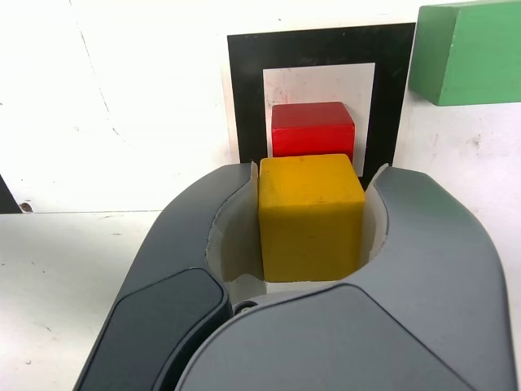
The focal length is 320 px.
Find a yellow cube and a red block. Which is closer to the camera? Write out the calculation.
Yellow cube: at (310, 195), depth ≈ 11.8 cm
Red block: at (304, 128), depth ≈ 15.1 cm
Depths: 11.8 < 15.1
Closer to the camera: yellow cube
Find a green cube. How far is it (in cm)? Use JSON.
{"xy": [466, 63], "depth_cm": 13.3}
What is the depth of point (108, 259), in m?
0.26
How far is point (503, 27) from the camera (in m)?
0.12
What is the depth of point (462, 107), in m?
0.18
